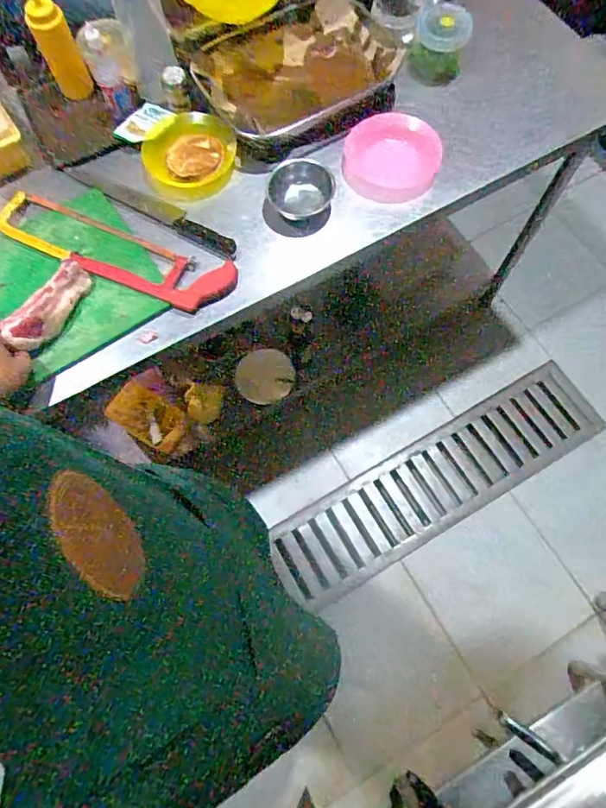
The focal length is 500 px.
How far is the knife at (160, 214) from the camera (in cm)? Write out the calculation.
Opposite edges: (67, 168), (235, 256)
Real size across the line of sight ≈ 35.0 cm
Apparent size = √((235 - 67)² + (256 - 168)²) = 190 px
Distance from the camera = focal length · real size / apparent size = 500 · 35.0 / 190 = 92.1 cm
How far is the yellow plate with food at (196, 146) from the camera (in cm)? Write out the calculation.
Opposite edges: (141, 156), (236, 156)
Real size across the line of sight ≈ 18.1 cm
Apparent size = 236 - 141 = 95 px
Distance from the camera = focal length · real size / apparent size = 500 · 18.1 / 95 = 95.3 cm
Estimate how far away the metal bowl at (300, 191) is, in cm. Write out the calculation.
Opposite edges: (267, 190), (335, 190)
Real size across the line of sight ≈ 12.2 cm
Apparent size = 335 - 267 = 68 px
Distance from the camera = focal length · real size / apparent size = 500 · 12.2 / 68 = 89.7 cm
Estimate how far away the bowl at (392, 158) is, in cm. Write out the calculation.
Opposite edges: (342, 158), (442, 158)
Real size across the line of sight ≈ 18.6 cm
Apparent size = 442 - 342 = 100 px
Distance from the camera = focal length · real size / apparent size = 500 · 18.6 / 100 = 93.0 cm
